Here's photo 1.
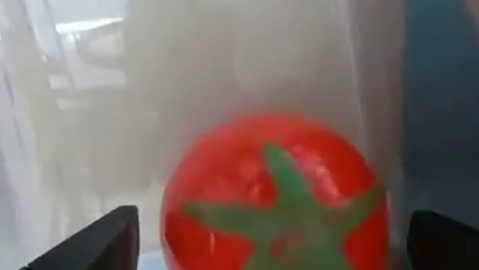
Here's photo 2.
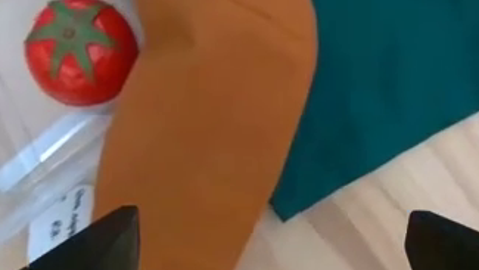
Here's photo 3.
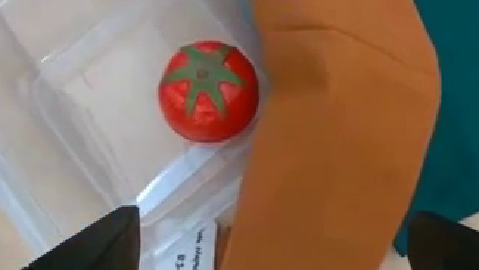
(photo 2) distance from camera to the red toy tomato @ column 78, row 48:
22.3 centimeters
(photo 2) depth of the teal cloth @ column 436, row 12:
28.7 centimeters
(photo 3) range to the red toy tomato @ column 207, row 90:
24.3 centimeters
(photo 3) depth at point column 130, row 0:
30.8 centimeters
